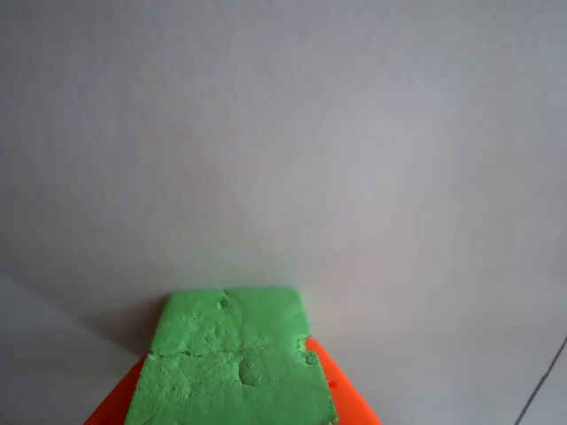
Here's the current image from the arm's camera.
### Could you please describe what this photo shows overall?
The photo is a close view of a plain, pale grey surface. A green block-like object with a cracked, pitted face is at the bottom, with bright orange-red parts on either side of it. A thin dark line also runs diagonally near the lower right corner.

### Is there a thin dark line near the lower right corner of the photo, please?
Yes, there is.

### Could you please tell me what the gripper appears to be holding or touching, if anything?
A green block-like object

### What distance separates the point @ column 283, row 133 from the camera?
6.3 centimeters

